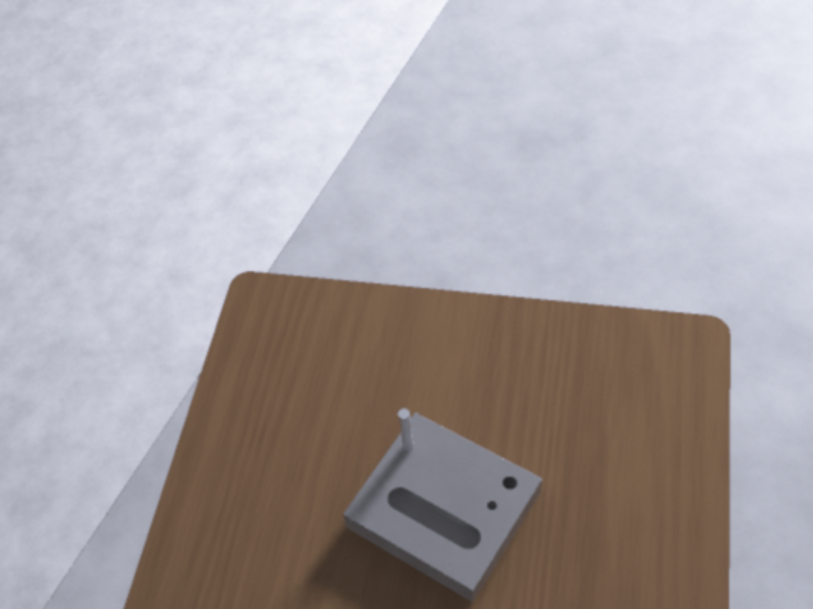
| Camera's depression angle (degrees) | 54 deg |
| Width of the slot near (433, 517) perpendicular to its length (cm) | 1.9 cm |
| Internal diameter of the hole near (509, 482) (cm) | 1.1 cm |
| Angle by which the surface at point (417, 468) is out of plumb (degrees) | 90 deg |
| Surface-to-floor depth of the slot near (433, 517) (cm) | 1.1 cm |
